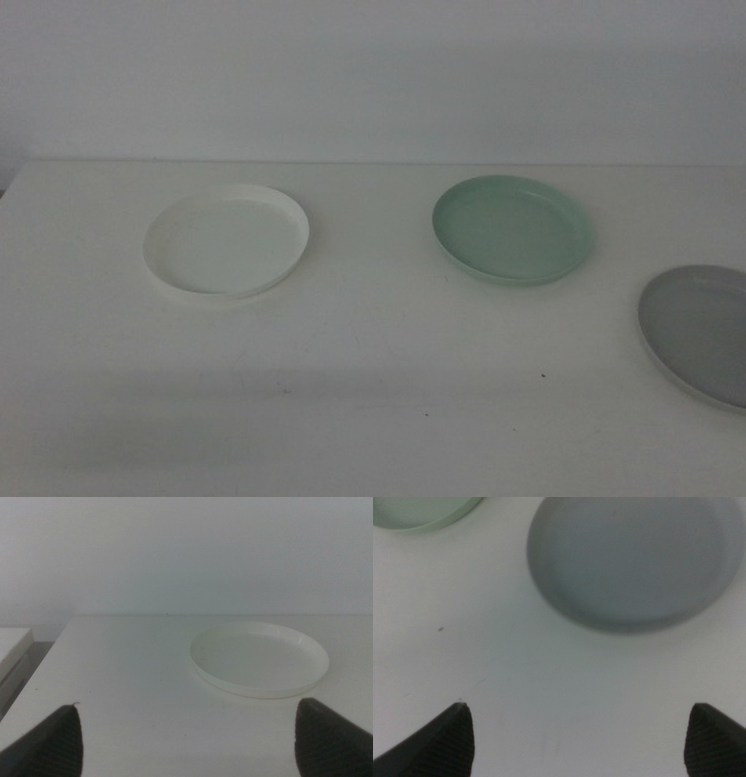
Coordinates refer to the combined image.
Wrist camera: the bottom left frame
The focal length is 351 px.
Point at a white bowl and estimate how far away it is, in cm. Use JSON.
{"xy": [260, 659], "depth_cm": 48.9}
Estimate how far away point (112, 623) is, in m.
0.610
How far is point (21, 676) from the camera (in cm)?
54.1
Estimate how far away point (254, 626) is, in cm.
55.3
